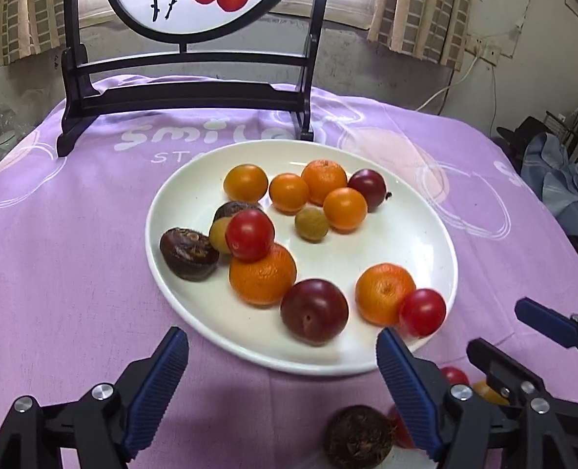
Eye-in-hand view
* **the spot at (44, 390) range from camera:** 13 cm
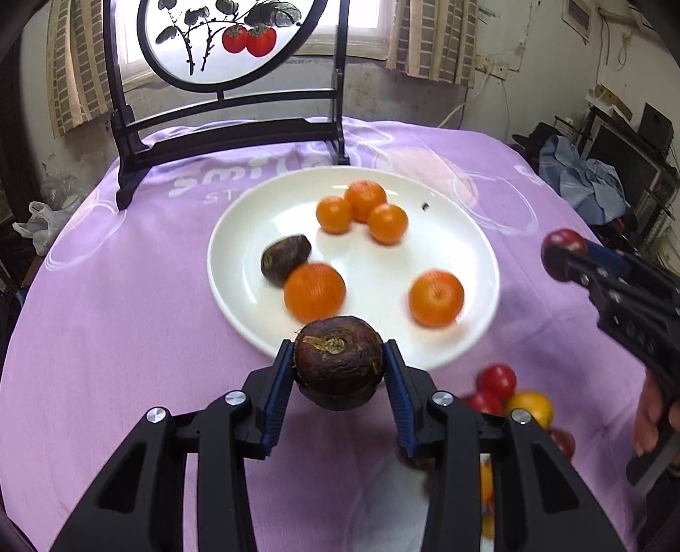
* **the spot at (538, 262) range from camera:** 27 cm
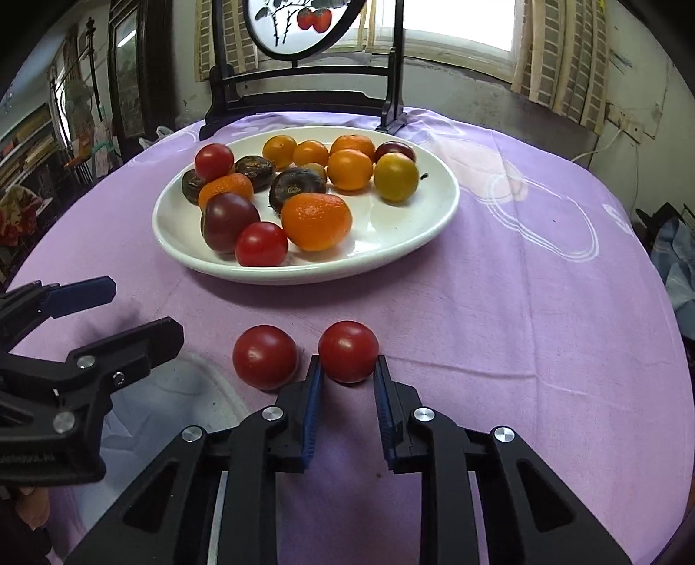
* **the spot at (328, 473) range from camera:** 10 cm
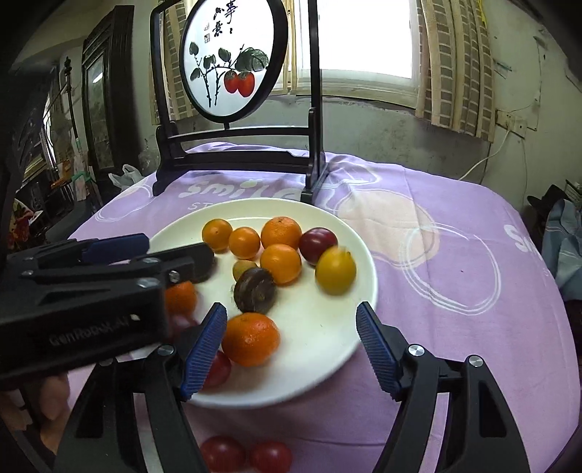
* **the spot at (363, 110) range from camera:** 77 cm
